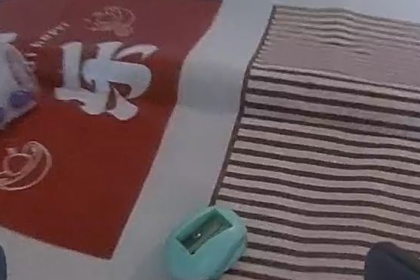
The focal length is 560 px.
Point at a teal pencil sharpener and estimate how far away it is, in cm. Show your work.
Location: (206, 245)
Opposite edges: (171, 277), (239, 216)
Size in the image = √((239 − 171)² + (277 − 216)²) = 91 px
Physical size ≈ 3.9 cm
Distance = focal length × physical size / size in the image = 560 × 3.9 / 91 = 24.0 cm
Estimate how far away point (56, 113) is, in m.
0.317
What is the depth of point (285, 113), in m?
0.300
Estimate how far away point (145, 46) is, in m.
0.335
